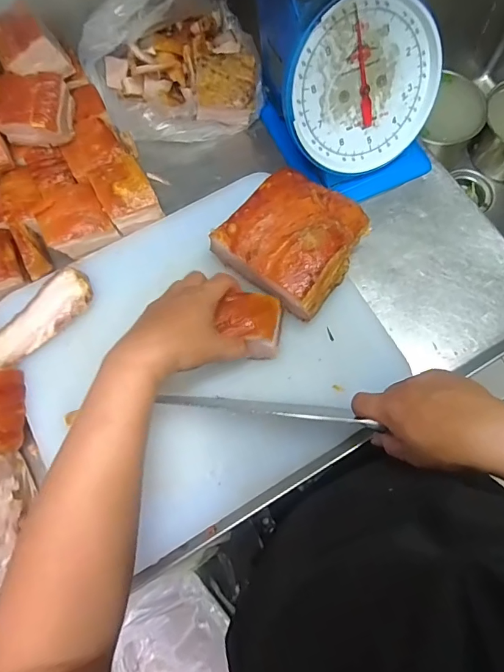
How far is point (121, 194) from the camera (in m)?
0.54
